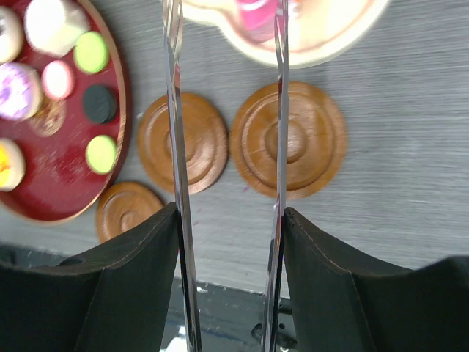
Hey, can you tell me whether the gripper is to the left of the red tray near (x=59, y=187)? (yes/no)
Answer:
No.
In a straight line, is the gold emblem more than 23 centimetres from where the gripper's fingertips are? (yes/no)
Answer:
Yes.
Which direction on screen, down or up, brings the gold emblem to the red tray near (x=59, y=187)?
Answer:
Down.
